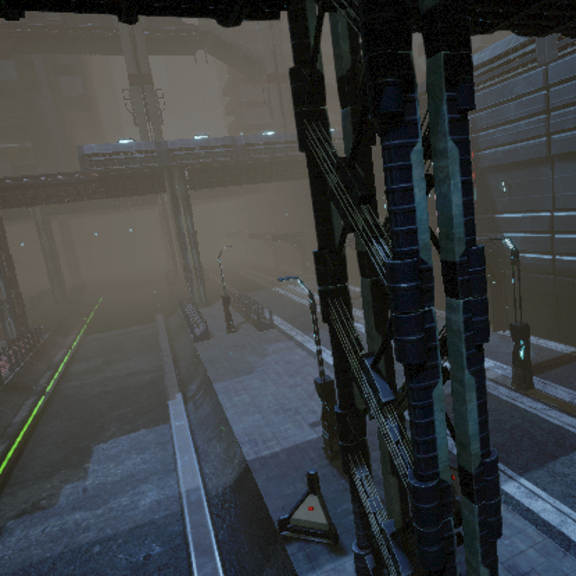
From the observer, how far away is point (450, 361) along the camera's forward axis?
5949 millimetres

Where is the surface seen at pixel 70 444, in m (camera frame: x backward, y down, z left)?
(-20.01, 6.63, 9.04)

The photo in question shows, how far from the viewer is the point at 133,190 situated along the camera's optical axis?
36925mm

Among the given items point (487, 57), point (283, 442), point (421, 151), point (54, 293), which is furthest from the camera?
point (54, 293)

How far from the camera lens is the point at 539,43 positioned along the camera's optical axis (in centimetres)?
1747

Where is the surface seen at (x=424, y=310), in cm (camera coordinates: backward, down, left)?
(-539, 28, -172)

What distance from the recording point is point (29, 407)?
23.2 metres

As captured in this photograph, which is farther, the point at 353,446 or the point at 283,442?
the point at 283,442

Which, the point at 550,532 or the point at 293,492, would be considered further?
the point at 293,492

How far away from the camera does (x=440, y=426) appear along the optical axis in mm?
5667

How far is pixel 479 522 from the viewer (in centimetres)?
608

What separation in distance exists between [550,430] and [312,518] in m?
7.68

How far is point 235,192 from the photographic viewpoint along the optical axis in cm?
5930

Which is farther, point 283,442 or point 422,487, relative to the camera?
point 283,442

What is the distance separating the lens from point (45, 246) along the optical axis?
177 feet

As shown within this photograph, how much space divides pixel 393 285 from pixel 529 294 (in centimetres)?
1825

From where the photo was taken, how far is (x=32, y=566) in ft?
42.4

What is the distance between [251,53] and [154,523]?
49299 millimetres

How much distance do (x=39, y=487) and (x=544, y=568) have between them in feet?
53.8

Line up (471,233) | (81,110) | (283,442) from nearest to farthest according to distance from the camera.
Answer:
1. (471,233)
2. (283,442)
3. (81,110)

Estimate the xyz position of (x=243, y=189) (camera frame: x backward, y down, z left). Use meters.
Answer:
(-58.91, -12.83, 5.46)

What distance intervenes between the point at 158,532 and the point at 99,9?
1293 centimetres

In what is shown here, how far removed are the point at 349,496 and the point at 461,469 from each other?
6.05 m
